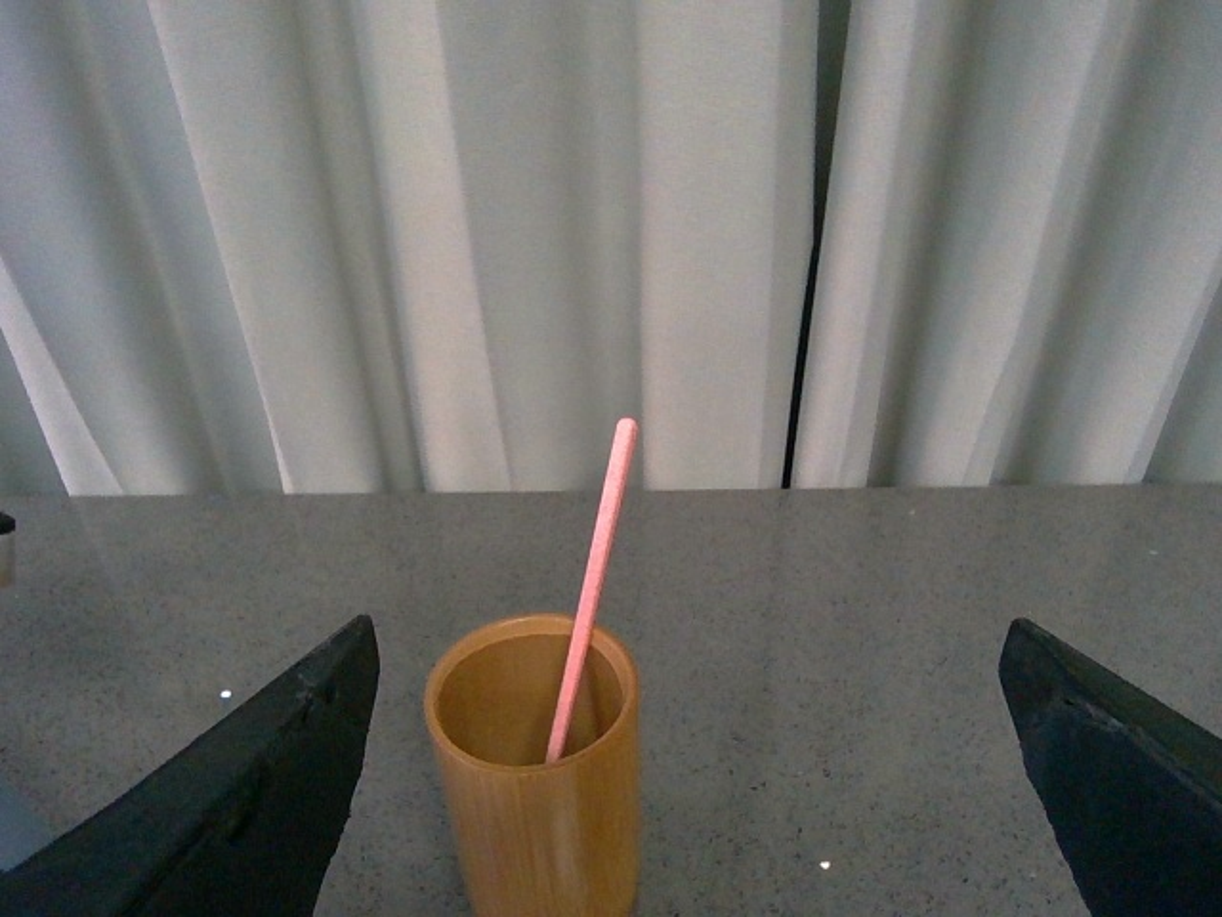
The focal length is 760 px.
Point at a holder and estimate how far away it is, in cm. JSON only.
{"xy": [535, 822], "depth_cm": 27.4}
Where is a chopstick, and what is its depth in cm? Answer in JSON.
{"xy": [590, 572], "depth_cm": 31.0}
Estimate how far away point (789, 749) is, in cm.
42.3
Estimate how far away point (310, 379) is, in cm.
61.5
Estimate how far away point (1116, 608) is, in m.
0.52
